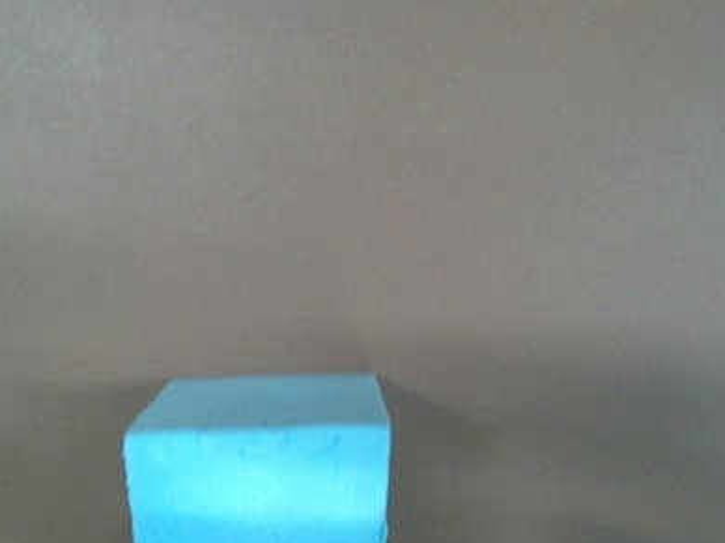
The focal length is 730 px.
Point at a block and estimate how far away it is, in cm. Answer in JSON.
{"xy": [260, 517], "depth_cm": 16.6}
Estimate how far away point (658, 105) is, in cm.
20.3
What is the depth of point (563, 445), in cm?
21.7
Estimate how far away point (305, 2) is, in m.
0.20
